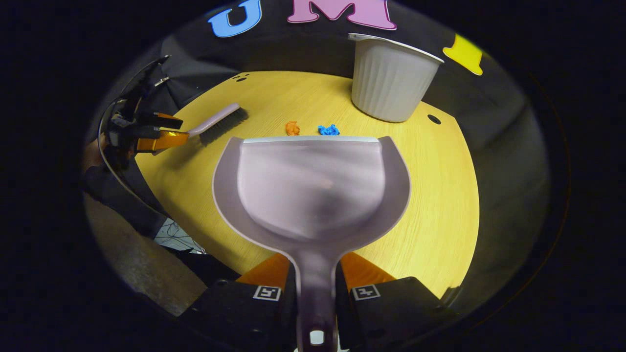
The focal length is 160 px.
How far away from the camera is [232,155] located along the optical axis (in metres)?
0.17

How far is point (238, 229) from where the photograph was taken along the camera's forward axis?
0.368 feet

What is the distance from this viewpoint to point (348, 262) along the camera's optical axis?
4.09 inches

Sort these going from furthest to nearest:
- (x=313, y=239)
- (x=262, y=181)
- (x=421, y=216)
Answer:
1. (x=421, y=216)
2. (x=262, y=181)
3. (x=313, y=239)

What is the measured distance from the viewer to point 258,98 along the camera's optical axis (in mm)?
423

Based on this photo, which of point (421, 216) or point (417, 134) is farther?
point (417, 134)

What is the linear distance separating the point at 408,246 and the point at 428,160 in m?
0.21

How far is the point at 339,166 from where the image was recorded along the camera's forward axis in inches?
6.89

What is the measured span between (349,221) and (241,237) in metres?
0.17

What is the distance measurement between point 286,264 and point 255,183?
0.11 m

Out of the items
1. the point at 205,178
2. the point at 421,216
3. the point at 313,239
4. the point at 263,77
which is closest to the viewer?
the point at 313,239

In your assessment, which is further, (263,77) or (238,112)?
(263,77)

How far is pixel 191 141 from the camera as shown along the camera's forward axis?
0.33 meters

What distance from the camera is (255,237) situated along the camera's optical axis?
11.8 centimetres

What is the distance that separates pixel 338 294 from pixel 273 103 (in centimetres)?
48.4

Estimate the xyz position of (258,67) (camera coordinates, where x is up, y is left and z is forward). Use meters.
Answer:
(0.696, 0.301, 0.602)

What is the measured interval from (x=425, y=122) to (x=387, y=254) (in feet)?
1.38

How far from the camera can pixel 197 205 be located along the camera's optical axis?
0.769ft

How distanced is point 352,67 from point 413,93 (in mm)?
386

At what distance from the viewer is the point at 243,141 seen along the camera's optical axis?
185 mm

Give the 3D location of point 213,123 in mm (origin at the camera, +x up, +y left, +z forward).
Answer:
(145, 228, 282)

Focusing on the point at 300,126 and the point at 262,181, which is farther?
the point at 300,126

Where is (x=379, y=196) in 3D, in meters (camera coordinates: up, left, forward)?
(-0.021, -0.072, 0.162)
